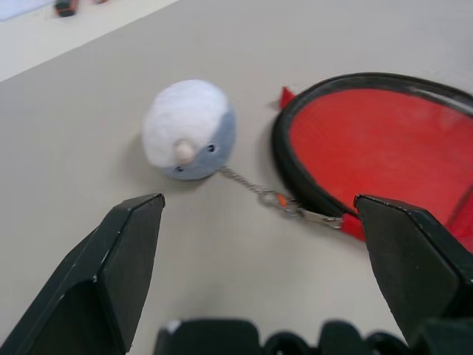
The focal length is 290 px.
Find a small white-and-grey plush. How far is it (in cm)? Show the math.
Pixel: (191, 129)
Edge pixels: (188, 80), (188, 180)
Span in pixels = 180 − 80 = 100 px
True span ≈ 7.4 cm
Depth = focal length × true span ÷ span in pixels = 290 × 7.4 ÷ 100 = 21.5 cm
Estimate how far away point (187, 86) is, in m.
0.211
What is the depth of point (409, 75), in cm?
30.1
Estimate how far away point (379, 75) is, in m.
0.287
